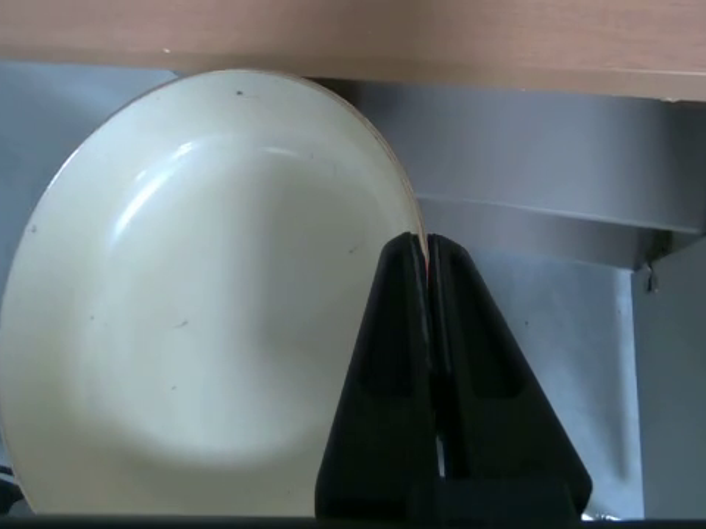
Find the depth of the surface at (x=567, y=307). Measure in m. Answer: 0.854 m
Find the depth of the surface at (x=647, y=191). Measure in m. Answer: 0.486 m
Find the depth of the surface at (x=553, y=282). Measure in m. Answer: 0.865 m
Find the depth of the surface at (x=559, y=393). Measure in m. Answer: 0.851 m
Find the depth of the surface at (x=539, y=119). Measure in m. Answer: 0.530 m
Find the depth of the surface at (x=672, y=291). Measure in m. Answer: 0.558 m
